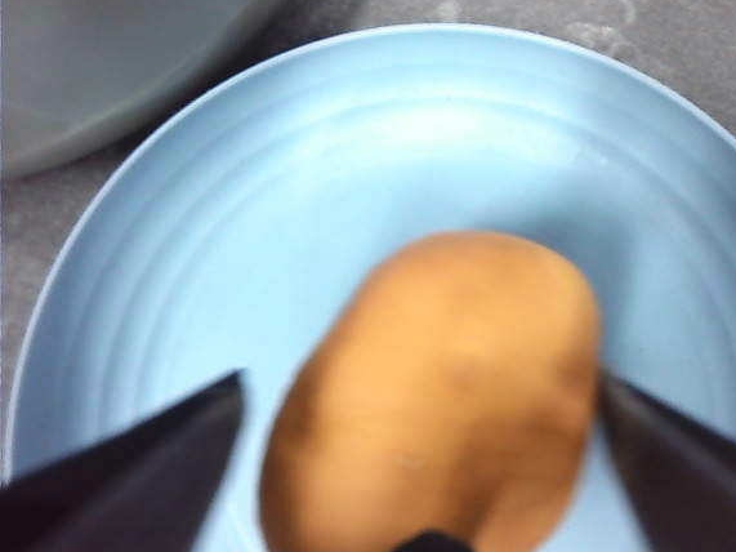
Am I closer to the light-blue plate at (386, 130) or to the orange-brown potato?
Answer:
orange-brown potato
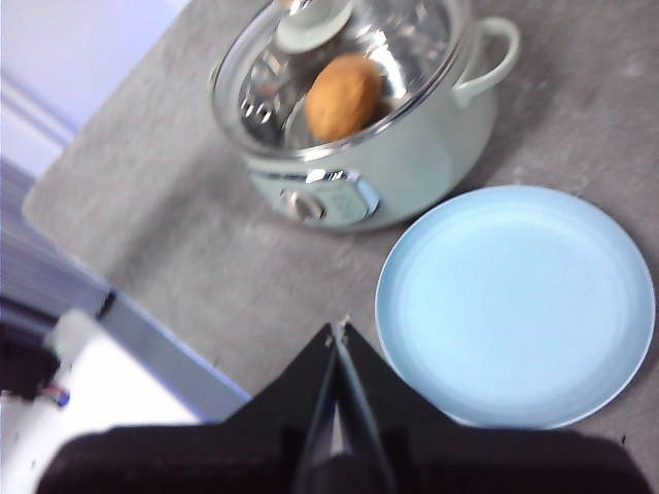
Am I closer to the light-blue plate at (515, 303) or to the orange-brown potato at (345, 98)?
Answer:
light-blue plate
